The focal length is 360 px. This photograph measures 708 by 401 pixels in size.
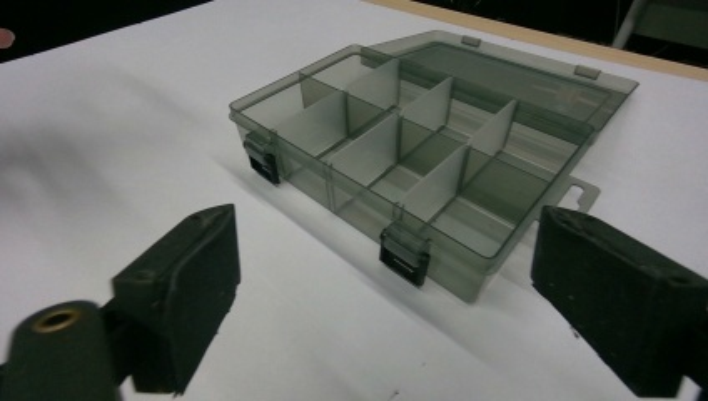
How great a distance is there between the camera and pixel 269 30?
44.3 cm

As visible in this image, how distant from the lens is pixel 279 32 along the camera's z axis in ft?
1.440

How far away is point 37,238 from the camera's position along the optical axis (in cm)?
22.3

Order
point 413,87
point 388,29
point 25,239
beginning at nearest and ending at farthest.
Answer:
point 25,239 → point 413,87 → point 388,29

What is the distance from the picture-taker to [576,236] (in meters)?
0.078

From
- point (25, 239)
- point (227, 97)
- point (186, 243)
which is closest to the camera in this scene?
point (186, 243)

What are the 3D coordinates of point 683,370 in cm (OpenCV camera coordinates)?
(5.7, 2.9, 6.3)

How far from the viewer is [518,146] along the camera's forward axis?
25.8 centimetres

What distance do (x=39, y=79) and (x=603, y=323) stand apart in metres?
0.504

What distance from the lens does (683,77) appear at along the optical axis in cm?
33.0

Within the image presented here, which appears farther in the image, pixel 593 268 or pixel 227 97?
pixel 227 97

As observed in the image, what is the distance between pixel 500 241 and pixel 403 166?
8.2cm

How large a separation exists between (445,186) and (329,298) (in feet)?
0.294

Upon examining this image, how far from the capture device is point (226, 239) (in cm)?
7.9

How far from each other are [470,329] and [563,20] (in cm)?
190.7

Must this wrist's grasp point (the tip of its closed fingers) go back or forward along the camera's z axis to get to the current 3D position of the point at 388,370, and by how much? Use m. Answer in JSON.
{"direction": "forward", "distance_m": 0.049}

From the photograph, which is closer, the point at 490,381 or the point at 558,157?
the point at 490,381

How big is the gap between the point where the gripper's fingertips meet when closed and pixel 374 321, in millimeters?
85

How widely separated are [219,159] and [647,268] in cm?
26.0

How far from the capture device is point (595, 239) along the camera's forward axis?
0.075 meters

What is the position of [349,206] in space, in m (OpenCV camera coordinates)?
(-0.002, 0.004, 0.206)

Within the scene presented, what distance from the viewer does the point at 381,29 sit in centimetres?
43.5

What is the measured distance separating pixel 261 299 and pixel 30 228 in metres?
0.166

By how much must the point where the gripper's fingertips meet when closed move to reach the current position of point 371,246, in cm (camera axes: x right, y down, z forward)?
(0.2, 2.0, 9.7)

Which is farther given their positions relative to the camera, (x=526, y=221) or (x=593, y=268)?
(x=526, y=221)

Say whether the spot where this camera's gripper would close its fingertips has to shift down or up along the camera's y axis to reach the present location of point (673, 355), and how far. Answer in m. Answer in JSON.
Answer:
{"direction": "down", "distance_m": 0.020}

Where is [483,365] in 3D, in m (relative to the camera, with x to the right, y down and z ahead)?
(0.058, 0.074, 0.162)
